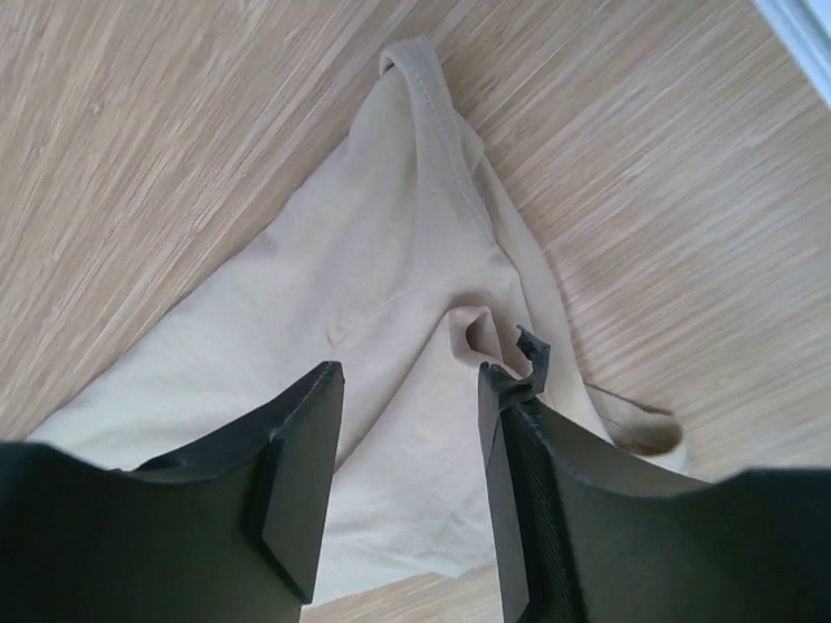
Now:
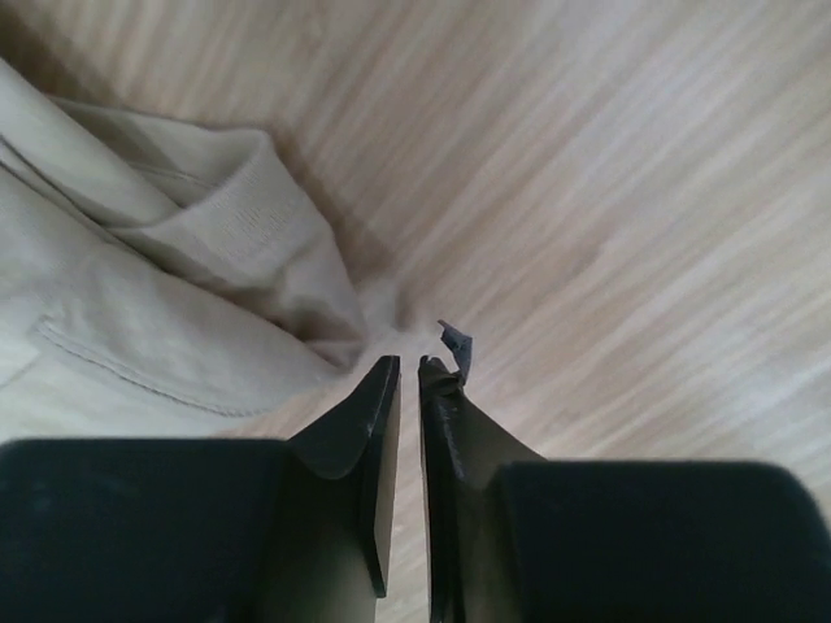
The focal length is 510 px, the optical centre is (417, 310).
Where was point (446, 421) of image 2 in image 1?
on the gripper
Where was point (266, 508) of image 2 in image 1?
on the gripper
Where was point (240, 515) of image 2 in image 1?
on the gripper
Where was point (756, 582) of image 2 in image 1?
on the gripper
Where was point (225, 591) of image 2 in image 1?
on the gripper
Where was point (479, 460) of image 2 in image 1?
on the gripper
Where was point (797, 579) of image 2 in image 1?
on the gripper
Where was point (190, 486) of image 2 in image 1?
on the gripper
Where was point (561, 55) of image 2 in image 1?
out of view
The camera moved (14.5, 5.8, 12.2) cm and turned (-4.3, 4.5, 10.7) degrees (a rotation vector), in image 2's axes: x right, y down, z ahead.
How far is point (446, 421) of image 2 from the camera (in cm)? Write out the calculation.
Match in image 1: it moves with the camera, so can't triangulate
Depth by eye ≈ 9.6 cm
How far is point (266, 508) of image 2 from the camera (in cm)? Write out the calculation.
Match in image 1: it moves with the camera, so can't triangulate
Depth by eye ≈ 3.8 cm
